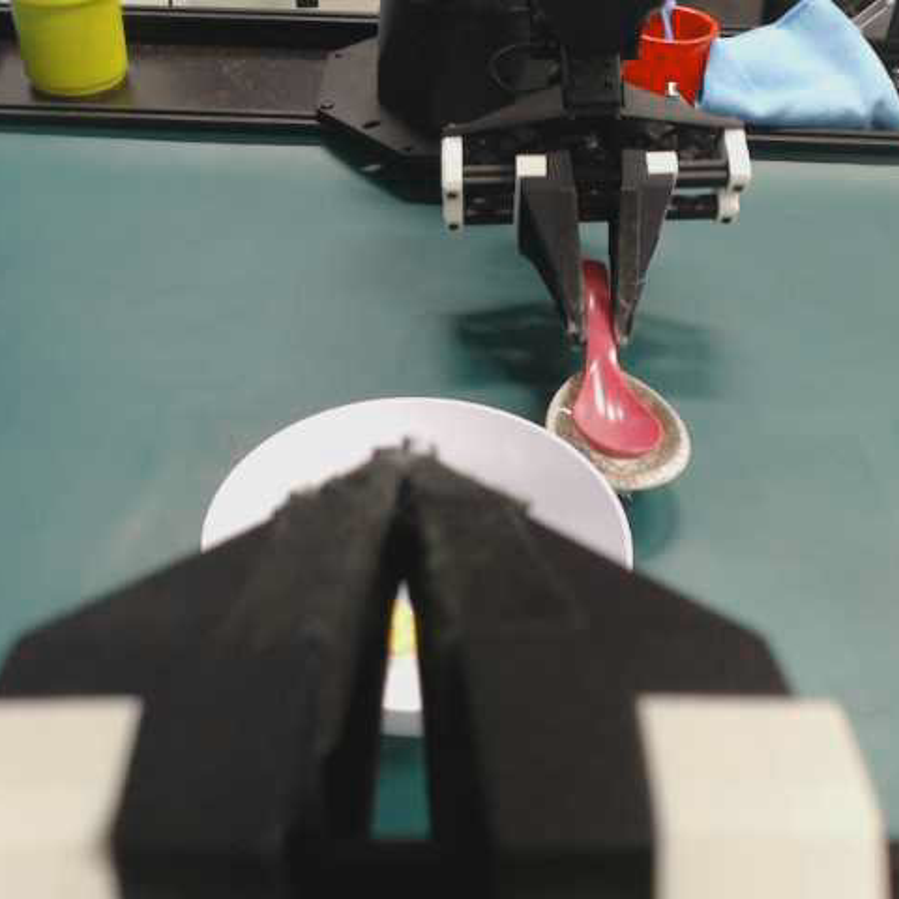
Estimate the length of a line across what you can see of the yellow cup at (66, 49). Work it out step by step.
Actual size ~ 7.0 cm
Opposite edges: (21, 49), (126, 49)
Apparent size = 126 - 21 = 105 px
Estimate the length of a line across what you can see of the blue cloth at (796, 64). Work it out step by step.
Actual size ~ 12.5 cm
Opposite edges: (707, 62), (883, 66)
Apparent size = sqrt((883 - 707)**2 + (66 - 62)**2) = 176 px
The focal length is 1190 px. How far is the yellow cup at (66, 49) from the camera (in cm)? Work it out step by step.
Distance = focal length * actual size / apparent size = 1190 * 7.0 / 105 = 79.3 cm
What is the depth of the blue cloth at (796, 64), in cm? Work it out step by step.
Distance = focal length * actual size / apparent size = 1190 * 12.5 / 176 = 84.5 cm
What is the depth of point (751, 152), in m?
0.767
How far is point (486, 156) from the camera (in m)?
0.539
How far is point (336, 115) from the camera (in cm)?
75.2
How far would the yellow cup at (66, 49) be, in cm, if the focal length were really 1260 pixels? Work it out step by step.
Distance = focal length * actual size / apparent size = 1260 * 7.0 / 105 = 84.0 cm
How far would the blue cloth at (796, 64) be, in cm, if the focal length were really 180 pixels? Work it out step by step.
Distance = focal length * actual size / apparent size = 180 * 12.5 / 176 = 12.8 cm
